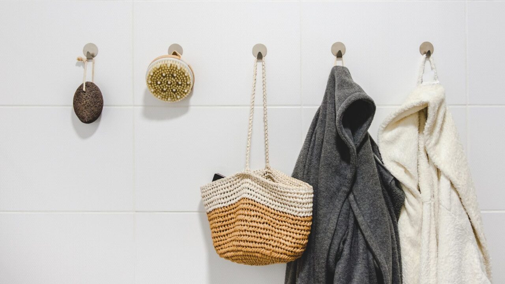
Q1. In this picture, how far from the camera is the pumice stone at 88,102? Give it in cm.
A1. 91.1 centimetres.

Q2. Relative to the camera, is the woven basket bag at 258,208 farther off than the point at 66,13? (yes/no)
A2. No.

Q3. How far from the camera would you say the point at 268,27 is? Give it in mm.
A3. 941 millimetres.

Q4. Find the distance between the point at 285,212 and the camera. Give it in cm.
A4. 81.3 centimetres.

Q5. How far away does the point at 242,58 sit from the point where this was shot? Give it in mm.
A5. 944 millimetres.

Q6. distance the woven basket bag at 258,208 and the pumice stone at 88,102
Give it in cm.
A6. 49.3 centimetres.

